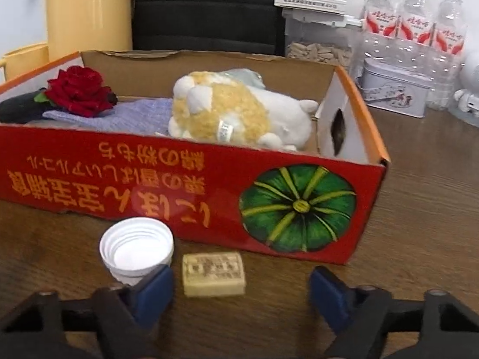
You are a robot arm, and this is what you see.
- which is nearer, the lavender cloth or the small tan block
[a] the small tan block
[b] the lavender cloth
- [a] the small tan block
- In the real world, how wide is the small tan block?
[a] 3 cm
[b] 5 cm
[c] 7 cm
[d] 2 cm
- [a] 3 cm
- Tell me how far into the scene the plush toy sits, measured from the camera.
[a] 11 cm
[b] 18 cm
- [b] 18 cm
